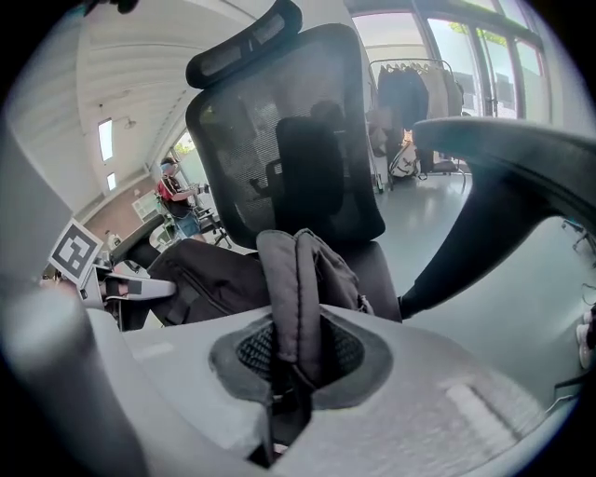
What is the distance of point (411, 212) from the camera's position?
1.179m

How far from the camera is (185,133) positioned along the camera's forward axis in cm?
250.3

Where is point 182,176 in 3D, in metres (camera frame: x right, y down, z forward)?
(-3.679, -1.788, 3.443)

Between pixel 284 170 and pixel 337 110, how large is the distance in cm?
17.4

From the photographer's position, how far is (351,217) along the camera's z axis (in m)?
0.327

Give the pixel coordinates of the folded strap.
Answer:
(293, 290)

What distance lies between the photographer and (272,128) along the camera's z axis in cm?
28.1

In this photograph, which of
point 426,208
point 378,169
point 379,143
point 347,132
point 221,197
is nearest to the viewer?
point 347,132

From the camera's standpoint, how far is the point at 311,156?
0.282m

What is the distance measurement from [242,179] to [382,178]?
1898 mm

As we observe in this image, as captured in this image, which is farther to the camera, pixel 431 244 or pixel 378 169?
pixel 378 169

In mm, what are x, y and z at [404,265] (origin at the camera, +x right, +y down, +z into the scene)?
(719, 221, 841)

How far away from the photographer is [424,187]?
142.7 cm

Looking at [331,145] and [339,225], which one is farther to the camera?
[339,225]

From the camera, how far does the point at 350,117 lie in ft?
0.731

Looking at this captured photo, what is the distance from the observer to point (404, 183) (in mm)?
1561

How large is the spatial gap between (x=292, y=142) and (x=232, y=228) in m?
0.329

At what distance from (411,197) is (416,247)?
0.768 meters
